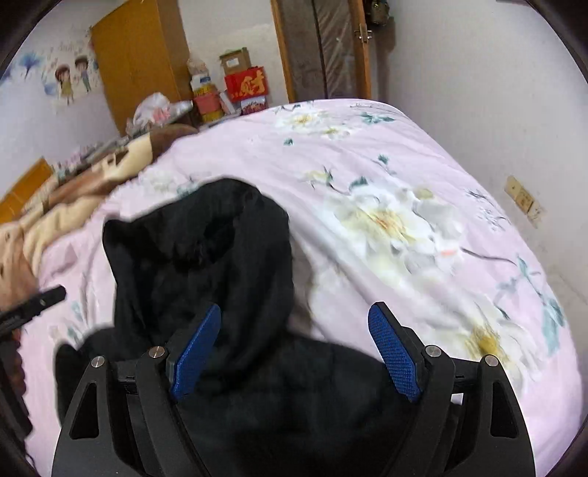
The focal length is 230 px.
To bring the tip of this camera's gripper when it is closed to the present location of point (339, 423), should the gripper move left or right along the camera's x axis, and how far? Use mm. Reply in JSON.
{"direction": "right", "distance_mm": 37}

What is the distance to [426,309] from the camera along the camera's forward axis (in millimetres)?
193

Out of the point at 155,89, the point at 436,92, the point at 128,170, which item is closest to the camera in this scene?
the point at 128,170

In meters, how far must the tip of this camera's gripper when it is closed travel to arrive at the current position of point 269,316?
0.072

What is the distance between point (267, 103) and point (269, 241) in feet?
7.734

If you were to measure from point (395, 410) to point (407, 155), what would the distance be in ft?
1.359

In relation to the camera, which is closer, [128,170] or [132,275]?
[132,275]

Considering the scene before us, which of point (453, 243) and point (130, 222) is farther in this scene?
point (130, 222)

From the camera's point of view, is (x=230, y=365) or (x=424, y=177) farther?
(x=424, y=177)

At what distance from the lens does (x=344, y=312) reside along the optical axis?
0.762 feet

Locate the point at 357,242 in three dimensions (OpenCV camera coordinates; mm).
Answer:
(81, -5, 277)

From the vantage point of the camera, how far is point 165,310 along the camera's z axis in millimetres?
238

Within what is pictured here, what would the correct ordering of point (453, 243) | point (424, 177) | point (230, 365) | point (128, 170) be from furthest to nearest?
1. point (128, 170)
2. point (424, 177)
3. point (453, 243)
4. point (230, 365)

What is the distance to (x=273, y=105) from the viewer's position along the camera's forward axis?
82.01 inches

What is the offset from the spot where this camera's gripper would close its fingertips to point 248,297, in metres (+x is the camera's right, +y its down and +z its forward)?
(-0.039, 0.007, 0.059)

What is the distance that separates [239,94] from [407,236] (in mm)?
2315

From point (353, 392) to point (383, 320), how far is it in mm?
114

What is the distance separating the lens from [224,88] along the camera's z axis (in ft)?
6.121

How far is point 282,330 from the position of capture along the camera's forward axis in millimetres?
206

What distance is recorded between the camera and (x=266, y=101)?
2010 mm

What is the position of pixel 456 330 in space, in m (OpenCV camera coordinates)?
(0.157, 0.081, 0.165)

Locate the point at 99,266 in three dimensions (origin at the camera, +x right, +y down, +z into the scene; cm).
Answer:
(-43.5, 4.4, 36.9)

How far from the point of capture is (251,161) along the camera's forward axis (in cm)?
51.3

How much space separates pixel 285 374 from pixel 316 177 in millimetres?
335

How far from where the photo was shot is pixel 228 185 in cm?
34.8

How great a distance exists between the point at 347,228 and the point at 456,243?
147 mm

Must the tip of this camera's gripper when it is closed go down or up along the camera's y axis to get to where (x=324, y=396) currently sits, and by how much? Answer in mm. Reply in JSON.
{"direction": "down", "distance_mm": 90}
